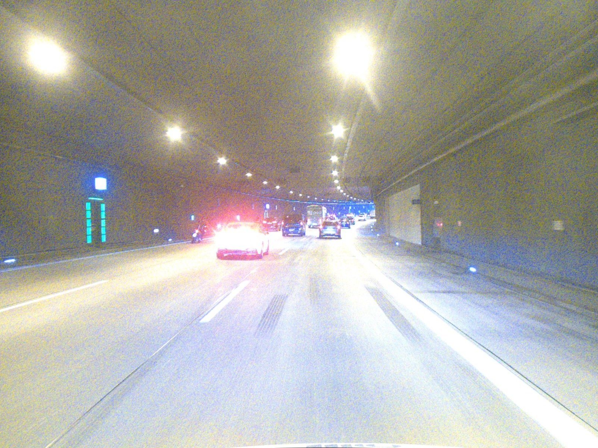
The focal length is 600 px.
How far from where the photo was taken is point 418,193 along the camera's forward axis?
112 feet

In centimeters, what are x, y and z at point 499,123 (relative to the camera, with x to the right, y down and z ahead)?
(568, -270, 1684)

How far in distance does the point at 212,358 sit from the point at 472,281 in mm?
10530

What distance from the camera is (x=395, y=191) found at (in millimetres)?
46559

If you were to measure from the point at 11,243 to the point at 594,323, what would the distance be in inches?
736

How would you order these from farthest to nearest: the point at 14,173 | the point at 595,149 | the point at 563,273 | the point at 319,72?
the point at 14,173 → the point at 319,72 → the point at 563,273 → the point at 595,149

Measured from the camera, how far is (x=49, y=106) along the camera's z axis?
62.3 feet

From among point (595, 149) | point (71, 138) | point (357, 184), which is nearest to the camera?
point (595, 149)

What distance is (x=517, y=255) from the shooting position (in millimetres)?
16820

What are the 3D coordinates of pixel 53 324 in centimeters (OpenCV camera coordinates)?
(-355, 138, 887)

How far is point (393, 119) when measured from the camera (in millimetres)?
22948

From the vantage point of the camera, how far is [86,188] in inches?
1089

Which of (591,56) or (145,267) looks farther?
(145,267)

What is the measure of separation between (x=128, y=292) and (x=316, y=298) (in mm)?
3918

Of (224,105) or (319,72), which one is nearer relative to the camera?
(319,72)

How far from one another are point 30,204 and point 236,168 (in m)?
21.5

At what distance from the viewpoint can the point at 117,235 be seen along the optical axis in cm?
3164

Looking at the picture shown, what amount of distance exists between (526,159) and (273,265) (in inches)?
351

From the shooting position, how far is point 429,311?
10.3 meters

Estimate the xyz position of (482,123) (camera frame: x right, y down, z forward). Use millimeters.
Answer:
(5794, -3022, 18820)

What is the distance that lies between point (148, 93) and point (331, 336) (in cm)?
1164

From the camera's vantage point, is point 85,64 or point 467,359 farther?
point 85,64

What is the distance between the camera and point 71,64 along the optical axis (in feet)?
46.9
